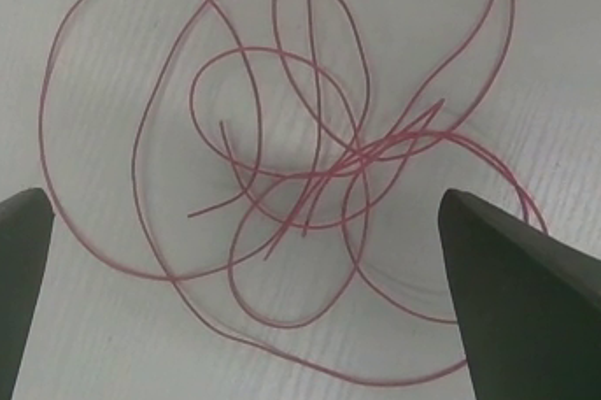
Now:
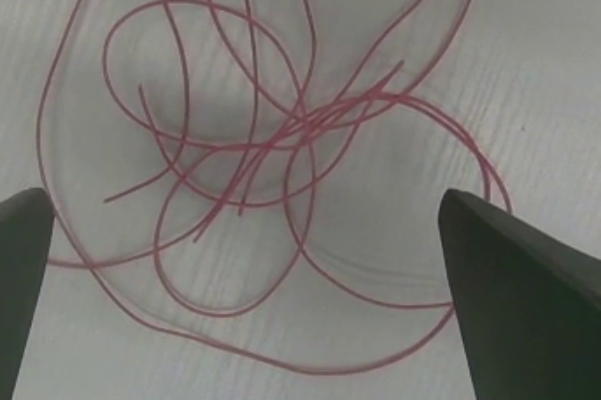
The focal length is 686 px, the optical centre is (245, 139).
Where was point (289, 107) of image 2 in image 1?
[347, 142]
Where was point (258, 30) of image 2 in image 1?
[322, 76]
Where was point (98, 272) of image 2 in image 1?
[179, 285]
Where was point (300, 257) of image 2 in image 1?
[356, 274]
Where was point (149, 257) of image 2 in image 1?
[224, 271]
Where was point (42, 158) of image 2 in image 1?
[136, 183]
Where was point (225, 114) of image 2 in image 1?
[292, 148]
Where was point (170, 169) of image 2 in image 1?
[244, 194]
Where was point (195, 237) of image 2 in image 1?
[265, 255]
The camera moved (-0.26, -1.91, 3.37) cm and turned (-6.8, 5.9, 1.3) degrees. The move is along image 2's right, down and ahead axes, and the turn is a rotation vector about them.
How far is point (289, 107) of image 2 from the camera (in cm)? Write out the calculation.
Match in image 1: (347, 142)
Lens distortion: small
Without the rotation = (347, 142) rotated by (6.8, -5.9, -1.3) degrees = (275, 59)
Shift in y = 59 - 107 = -48 px
Pixels from centre = 59 - 139 = -80 px
Depth = (focal length * move down - pixels from centre * move ahead) / shift = (686 * (-1.91) - (-80) * 3.37) / (-48) = (-1310.26 - (-269.6)) / (-48) = -1040.66 / (-48) = 21.7 cm
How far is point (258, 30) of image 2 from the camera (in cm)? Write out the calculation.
Match in image 1: (322, 76)
Lens distortion: small
Without the rotation = (322, 76) rotated by (6.8, -5.9, -1.3) degrees = (249, -8)
Shift in y = -8 - 30 = -38 px
Pixels from centre = -8 - 139 = -147 px
Depth = (focal length * move down - pixels from centre * move ahead) / shift = (686 * (-1.91) - (-147) * 3.37) / (-38) = (-1310.26 - (-495.39)) / (-38) = -814.87 / (-38) = 21.4 cm
